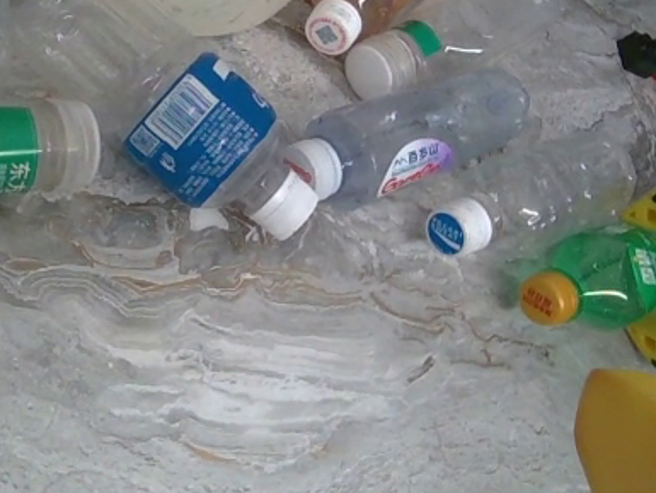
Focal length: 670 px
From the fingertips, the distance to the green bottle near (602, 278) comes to 374 mm.
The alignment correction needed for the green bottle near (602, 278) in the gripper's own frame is 217 mm to the right and 162 mm down.
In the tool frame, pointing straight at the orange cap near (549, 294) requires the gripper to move down.
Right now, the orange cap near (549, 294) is 349 mm from the gripper tips.
